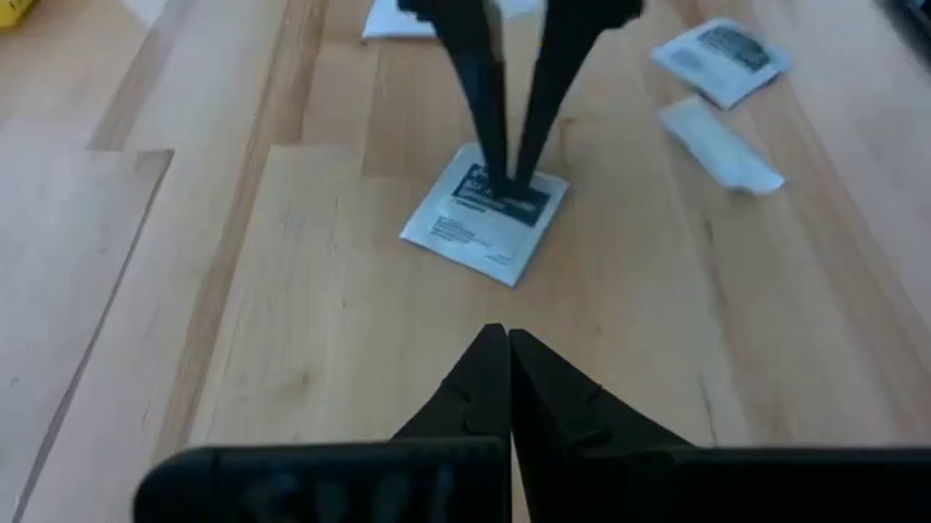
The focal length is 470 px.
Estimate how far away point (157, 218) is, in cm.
19.3
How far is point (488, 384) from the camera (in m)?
0.076
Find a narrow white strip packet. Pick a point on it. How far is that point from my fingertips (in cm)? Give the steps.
Where the fingertips would meet: pixel (513, 347), depth ~ 11.0 cm
Narrow white strip packet: pixel (725, 154), depth ~ 20.3 cm
Ahead = object depth - fingertip depth = 20.3 - 11.0 = 9.3 cm
Right of the fingertips ~ 10.1 cm
Down from the fingertips ~ -6.7 cm
Distance = sqrt(ahead**2 + right**2 + down**2) = sqrt(9.3**2 + 10.1**2 + (-6.7)**2) = 15.3 cm
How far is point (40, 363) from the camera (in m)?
0.162
